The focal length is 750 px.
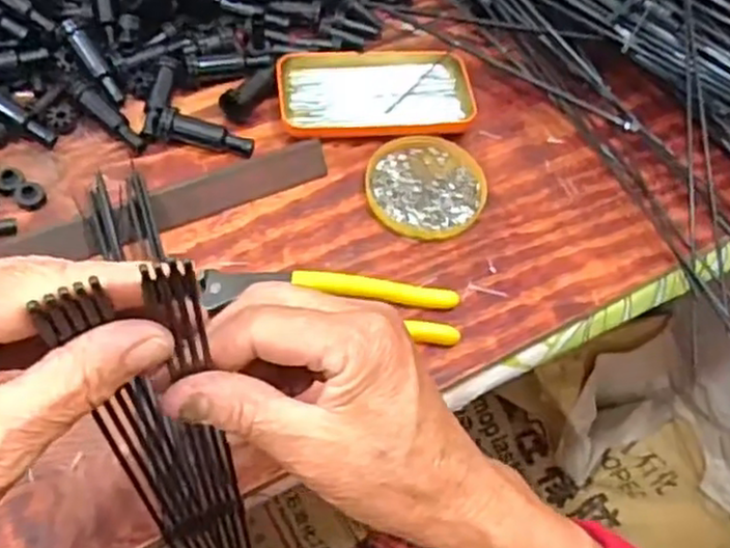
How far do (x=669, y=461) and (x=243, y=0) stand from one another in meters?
0.95

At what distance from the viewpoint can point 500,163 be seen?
0.57 metres

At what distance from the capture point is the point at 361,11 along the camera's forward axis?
2.056ft

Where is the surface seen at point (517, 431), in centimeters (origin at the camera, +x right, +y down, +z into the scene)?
(25.3, 26.1, 126.7)

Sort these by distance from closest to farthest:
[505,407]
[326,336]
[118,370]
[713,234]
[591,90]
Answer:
[118,370] < [326,336] < [713,234] < [591,90] < [505,407]

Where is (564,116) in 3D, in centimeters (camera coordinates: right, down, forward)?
(15.8, -12.5, 60.5)

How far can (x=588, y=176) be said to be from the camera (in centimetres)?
57.7

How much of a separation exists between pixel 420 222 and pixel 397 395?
10.25 inches

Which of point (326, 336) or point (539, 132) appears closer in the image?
point (326, 336)

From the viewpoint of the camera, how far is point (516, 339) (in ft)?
1.61

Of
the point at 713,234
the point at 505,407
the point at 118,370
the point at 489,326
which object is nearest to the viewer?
the point at 118,370

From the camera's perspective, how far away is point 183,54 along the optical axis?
1.832 ft

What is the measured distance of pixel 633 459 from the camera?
1184 millimetres

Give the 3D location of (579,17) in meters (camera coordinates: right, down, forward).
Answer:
(0.168, -0.201, 0.599)

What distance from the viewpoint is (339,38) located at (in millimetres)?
603

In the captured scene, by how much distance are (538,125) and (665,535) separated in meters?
0.91

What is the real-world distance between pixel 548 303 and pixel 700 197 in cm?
15.5

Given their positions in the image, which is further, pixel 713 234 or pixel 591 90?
pixel 591 90

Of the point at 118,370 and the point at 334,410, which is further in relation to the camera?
the point at 334,410

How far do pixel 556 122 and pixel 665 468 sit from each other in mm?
781

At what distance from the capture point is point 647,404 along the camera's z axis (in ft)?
3.94

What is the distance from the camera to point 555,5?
61.1cm

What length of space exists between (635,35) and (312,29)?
0.25 metres
